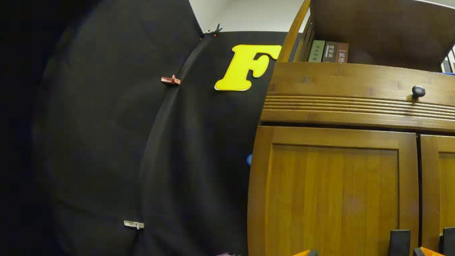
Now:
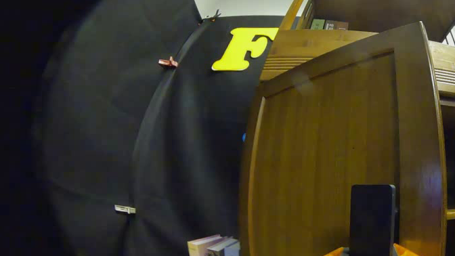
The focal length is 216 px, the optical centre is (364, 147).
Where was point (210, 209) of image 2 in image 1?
[217, 227]
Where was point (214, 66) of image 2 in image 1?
[216, 86]
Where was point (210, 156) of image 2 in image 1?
[216, 176]
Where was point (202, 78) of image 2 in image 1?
[205, 98]
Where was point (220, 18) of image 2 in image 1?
[221, 33]
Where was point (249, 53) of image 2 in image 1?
[251, 72]
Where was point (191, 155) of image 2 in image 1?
[198, 175]
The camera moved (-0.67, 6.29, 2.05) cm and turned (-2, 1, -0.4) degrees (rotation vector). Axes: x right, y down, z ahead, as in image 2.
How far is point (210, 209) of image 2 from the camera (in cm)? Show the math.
Match in image 1: (217, 227)
Lens distortion: too large to triangulate
Depth by eye ≈ 62.6 cm
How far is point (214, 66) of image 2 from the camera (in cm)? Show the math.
Match in image 1: (216, 86)
Lens distortion: too large to triangulate
Depth by eye ≈ 73.7 cm
